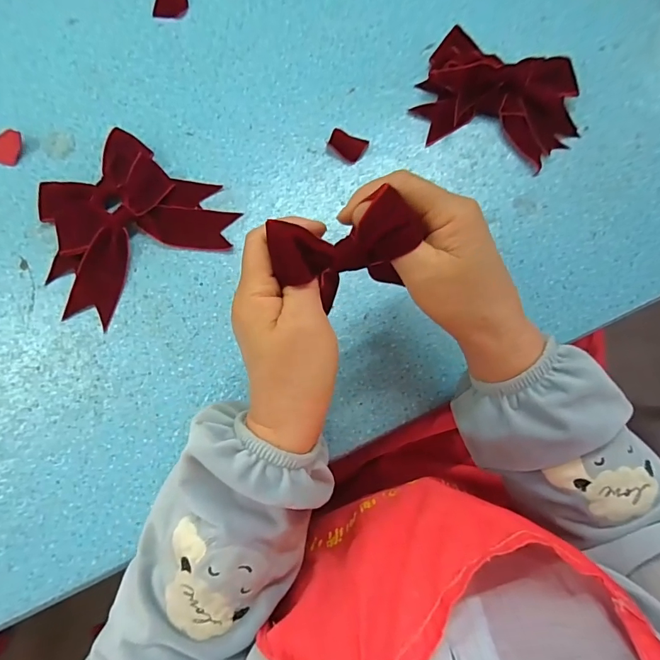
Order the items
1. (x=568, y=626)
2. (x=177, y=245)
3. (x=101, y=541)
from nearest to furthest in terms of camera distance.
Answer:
(x=568, y=626)
(x=101, y=541)
(x=177, y=245)

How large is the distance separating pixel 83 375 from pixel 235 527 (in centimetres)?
20.5

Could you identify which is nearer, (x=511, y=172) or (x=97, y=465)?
(x=97, y=465)

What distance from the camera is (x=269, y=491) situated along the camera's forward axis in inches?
9.15

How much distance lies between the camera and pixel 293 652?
0.731ft

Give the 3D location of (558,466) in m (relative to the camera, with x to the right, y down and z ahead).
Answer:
(0.147, 0.088, 0.275)

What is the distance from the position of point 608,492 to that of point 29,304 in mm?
460

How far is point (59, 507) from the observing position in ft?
1.10

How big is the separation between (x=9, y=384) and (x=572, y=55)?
59.6 cm

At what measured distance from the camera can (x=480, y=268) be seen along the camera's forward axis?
0.24 m

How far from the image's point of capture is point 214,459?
0.23m

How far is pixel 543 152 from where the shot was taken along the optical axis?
394 mm

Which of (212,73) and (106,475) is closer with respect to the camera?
(106,475)

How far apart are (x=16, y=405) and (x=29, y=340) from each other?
54mm

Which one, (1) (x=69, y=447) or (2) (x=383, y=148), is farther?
(2) (x=383, y=148)

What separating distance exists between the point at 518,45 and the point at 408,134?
148mm

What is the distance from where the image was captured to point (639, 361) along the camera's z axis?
144.8cm

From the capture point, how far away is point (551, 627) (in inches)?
8.01

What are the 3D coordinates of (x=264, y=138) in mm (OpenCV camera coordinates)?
(-62, -181, 403)

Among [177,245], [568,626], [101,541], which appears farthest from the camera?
[177,245]

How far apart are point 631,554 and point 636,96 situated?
1.315 ft

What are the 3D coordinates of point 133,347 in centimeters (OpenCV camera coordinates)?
(-16.6, 1.5, 36.1)

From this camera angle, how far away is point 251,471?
234mm
